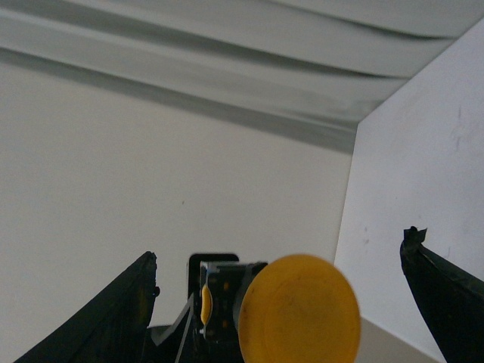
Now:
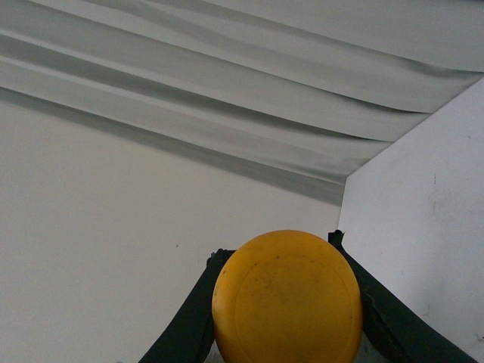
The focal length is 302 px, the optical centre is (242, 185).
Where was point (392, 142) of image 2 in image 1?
[410, 78]
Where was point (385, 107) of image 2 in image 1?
[404, 33]
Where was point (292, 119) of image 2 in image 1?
[298, 56]
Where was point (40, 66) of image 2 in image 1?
[15, 12]
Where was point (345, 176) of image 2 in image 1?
[356, 122]
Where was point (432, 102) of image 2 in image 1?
[460, 22]
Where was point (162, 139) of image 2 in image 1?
[159, 92]
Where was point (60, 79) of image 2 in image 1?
[40, 26]
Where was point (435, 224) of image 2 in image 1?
[458, 161]
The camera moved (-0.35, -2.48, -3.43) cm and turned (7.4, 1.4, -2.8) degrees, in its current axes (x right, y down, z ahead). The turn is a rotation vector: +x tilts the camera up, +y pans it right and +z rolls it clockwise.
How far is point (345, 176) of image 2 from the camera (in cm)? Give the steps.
Same point in image 1: (356, 122)
Lens distortion: small
With the camera's turn undone = (356, 122) rotated by (-7.4, -1.4, 2.8) degrees = (348, 167)
Shift in y = 167 - 176 = -9 px, too small to triangulate
Estimated depth ≈ 88.0 cm
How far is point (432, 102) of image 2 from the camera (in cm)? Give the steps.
Same point in image 1: (460, 22)
Lens distortion: small
With the camera's turn undone = (460, 22) rotated by (-7.4, -1.4, 2.8) degrees = (444, 81)
Shift in y = 81 - 102 = -21 px
Pixels from centre = 81 - 185 = -104 px
Depth = (focal length · move down - pixels from centre · move ahead) / shift = (302 · (-2.48) - (-104) · (-3.43)) / (-21) = (-748.96 - 356.72) / (-21) = -1105.68 / (-21) = 52.7 cm
